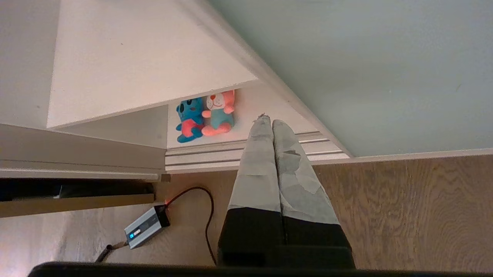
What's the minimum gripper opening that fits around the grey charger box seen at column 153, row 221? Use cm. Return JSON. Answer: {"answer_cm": 11.0}
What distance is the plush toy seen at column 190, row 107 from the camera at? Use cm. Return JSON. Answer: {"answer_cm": 96.6}
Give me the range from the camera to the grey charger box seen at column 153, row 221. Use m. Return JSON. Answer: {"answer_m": 1.109}
